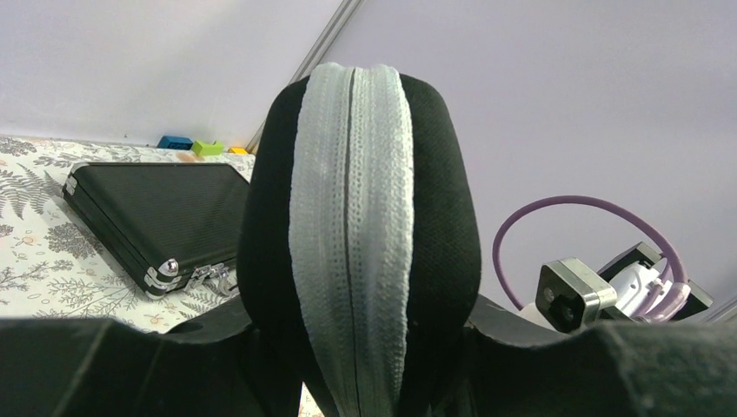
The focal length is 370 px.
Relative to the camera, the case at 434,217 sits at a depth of 75 mm.
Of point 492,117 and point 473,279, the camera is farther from point 492,117.
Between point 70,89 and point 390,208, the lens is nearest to point 390,208.
